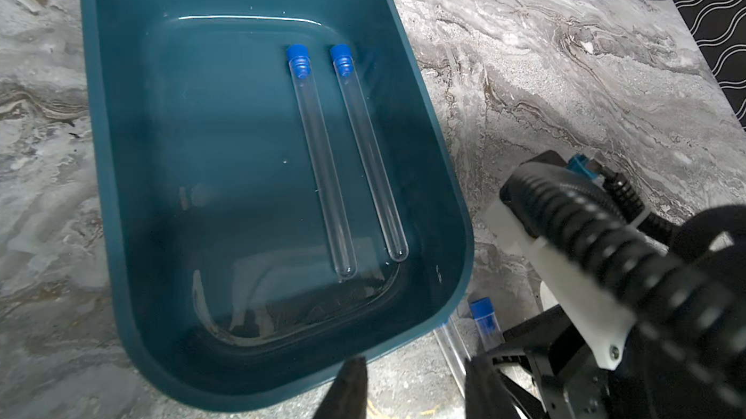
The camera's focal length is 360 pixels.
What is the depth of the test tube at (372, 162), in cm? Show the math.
Actual span ≈ 15.9 cm
Edges: (339, 45), (401, 261)
Apparent span = √((401 - 339)² + (261 - 45)²) = 225 px
Depth = focal length × actual span / apparent span = 360 × 15.9 / 225 = 25.4 cm
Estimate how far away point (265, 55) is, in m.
0.257
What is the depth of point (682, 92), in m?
0.519
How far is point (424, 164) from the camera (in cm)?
23.2
